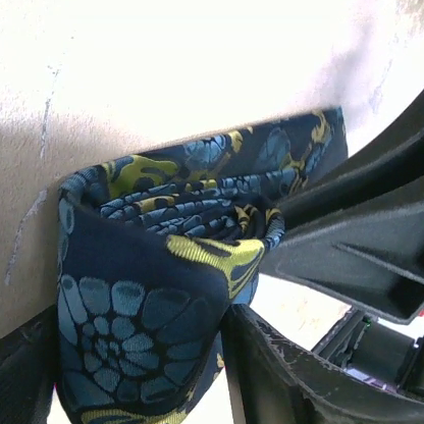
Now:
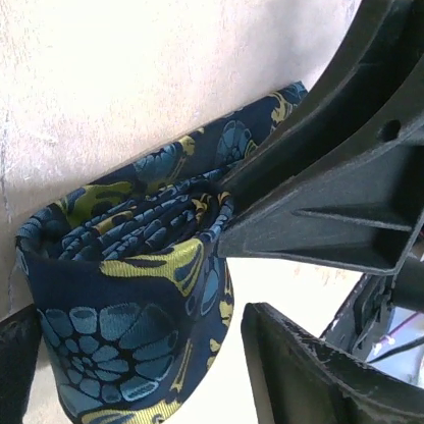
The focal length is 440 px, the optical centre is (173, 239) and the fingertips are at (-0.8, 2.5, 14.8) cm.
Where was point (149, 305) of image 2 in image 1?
[200, 298]
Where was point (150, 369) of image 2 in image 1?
[176, 371]
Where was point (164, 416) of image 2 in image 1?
out of view
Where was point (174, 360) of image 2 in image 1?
[198, 366]
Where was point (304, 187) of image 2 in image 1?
[352, 221]
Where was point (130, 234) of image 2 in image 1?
[170, 222]
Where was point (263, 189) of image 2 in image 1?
[314, 214]
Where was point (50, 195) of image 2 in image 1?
[90, 154]
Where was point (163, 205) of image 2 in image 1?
[204, 202]
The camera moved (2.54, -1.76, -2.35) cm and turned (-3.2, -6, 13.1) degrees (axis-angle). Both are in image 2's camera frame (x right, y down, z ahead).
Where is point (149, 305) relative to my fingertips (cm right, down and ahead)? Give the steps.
Same point in image 1: (200, 298)
Lens distortion: small
Without the rotation = (200, 298) rotated by (3.2, 6, -13.1) degrees = (256, 261)
Parallax in x = 256 - 149 = 107 px
Pixels from centre = 256 - 173 = 83 px
Depth = (focal length * move right - pixels from centre * move ahead) / parallax = (440 * 2.54 - 83 * (-2.35)) / 107 = (1117.6 - (-195.05)) / 107 = 1312.65 / 107 = 12.3 cm
Right of the camera = (x - centre x) * depth / focal length = (149 - 173) * 12.3 / 440 = -0.7 cm
Down from the camera = (y - centre y) * depth / focal length = (305 - 239) * 12.3 / 440 = 1.8 cm
Offset = (right, down, depth) - fingertips = (-0.7, 1.8, 12.3) - (-0.8, 2.5, 14.8) = (0.1, -0.7, -2.5) cm
Would the fingertips close on that exact spot? no
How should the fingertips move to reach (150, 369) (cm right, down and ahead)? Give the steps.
Same point in image 1: (176, 371)
Lens distortion: small
Without the rotation = (176, 371) rotated by (3.2, 6, -13.1) degrees = (249, 337)
Parallax in x = 249 - 150 = 99 px
Pixels from centre = 249 - 173 = 76 px
Depth = (focal length * move right - pixels from centre * move ahead) / parallax = (440 * 2.54 - 76 * (-2.35)) / 99 = (1117.6 - (-178.6)) / 99 = 1296.2 / 99 = 13.1 cm
Right of the camera = (x - centre x) * depth / focal length = (150 - 173) * 13.1 / 440 = -0.7 cm
Down from the camera = (y - centre y) * depth / focal length = (369 - 239) * 13.1 / 440 = 3.9 cm
Offset = (right, down, depth) - fingertips = (-0.7, 3.9, 13.1) - (-0.8, 2.5, 14.8) = (0.1, 1.4, -1.7) cm
Would the fingertips close on that exact spot? yes
